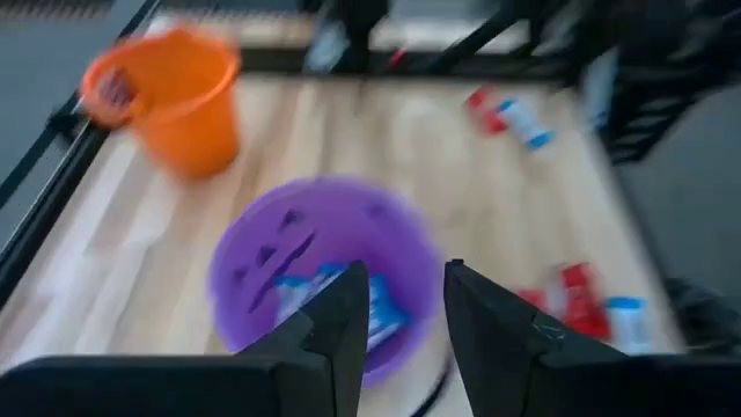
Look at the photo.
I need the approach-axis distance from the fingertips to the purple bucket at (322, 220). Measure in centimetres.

25.4 centimetres

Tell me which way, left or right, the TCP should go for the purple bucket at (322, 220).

left

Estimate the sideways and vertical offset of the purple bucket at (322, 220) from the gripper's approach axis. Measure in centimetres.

left: 6.2 centimetres; down: 8.1 centimetres

